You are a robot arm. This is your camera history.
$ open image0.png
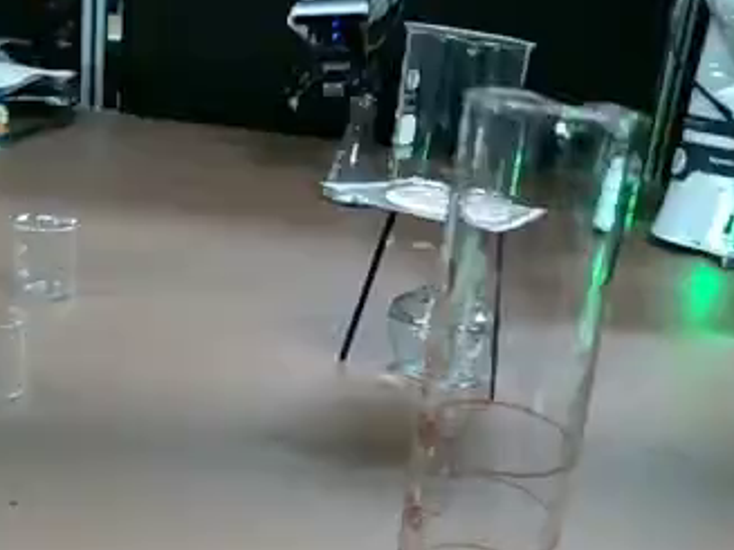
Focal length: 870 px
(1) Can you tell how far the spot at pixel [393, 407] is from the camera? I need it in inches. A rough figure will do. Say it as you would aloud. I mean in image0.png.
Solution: Twenty-three inches
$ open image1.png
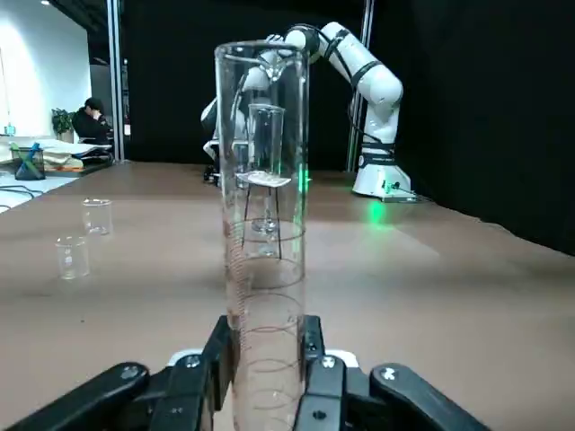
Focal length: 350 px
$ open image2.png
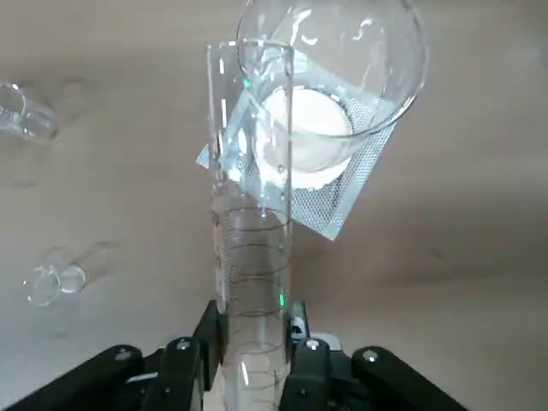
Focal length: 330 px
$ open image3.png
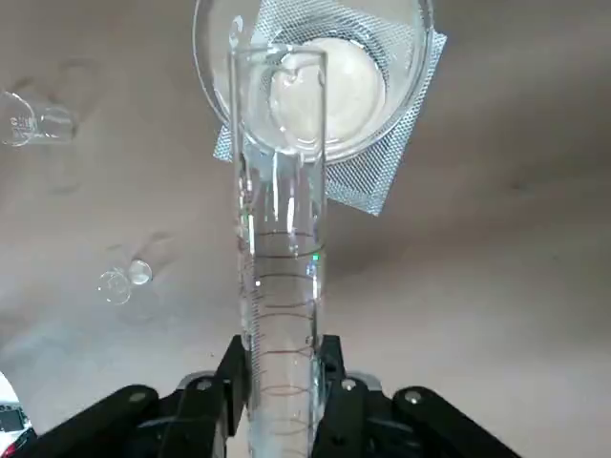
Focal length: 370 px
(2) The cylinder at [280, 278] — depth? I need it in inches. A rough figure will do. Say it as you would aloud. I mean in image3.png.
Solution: Five inches
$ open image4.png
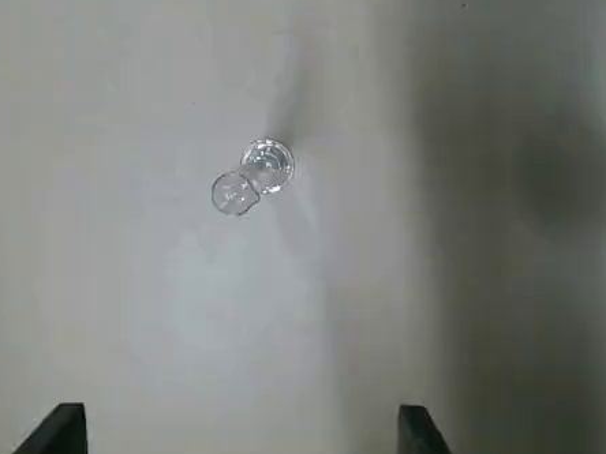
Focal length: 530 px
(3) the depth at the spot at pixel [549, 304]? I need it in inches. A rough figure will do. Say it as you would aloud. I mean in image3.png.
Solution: Sixteen inches
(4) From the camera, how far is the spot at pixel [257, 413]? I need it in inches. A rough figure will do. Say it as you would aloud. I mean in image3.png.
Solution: Five inches
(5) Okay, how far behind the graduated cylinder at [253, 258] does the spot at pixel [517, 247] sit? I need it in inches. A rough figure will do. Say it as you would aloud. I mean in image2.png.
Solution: Eleven inches
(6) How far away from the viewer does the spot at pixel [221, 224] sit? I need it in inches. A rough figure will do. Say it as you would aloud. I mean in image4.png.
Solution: Twenty-four inches
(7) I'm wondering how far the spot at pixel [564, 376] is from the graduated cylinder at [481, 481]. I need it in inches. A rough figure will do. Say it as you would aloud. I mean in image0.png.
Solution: One inch
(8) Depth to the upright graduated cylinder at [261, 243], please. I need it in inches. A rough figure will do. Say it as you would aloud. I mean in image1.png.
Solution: Five inches
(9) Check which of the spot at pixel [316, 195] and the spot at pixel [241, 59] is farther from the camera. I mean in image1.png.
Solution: The spot at pixel [316, 195]
